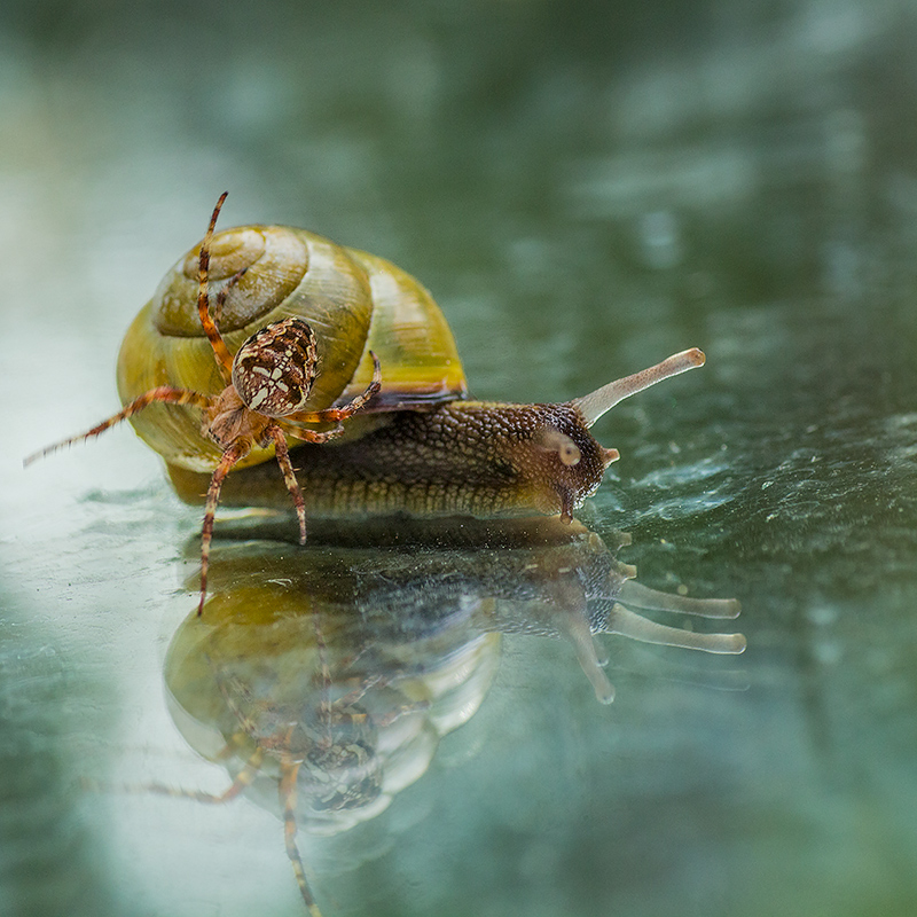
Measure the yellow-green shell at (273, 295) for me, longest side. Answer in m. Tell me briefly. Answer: Physically, the yellow-green shell at (273, 295) is about 0.020m in length.
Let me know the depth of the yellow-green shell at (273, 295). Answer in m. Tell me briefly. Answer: Along the camera's viewing axis, the yellow-green shell at (273, 295) is 0.094m out.
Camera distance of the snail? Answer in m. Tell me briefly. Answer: Measured from the camera, the snail is 0.095m away.
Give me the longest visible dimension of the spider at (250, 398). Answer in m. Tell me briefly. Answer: Along its longest axis, the spider at (250, 398) measures 0.025m.
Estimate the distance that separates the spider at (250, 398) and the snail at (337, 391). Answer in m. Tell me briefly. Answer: The snail at (337, 391) lies at a distance from the spider at (250, 398) of about 0.008m.
